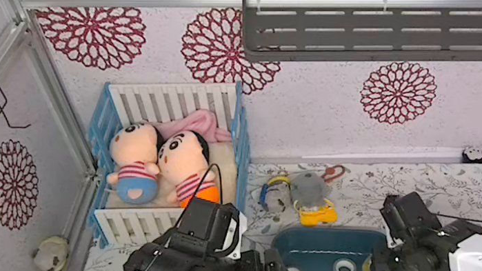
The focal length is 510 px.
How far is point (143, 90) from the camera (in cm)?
110.8
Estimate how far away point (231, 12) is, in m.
0.997
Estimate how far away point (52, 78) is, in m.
1.066
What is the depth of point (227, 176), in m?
1.093
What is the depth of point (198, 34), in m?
1.032
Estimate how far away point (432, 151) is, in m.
1.279
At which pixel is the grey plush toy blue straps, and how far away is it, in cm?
(276, 194), 111.2 cm
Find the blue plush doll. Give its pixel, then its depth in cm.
(135, 147), 107.4 cm
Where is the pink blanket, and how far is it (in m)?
(205, 122), 1.126 m
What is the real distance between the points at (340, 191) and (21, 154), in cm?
66.7
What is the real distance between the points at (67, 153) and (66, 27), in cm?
32.0
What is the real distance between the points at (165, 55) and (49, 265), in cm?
49.0
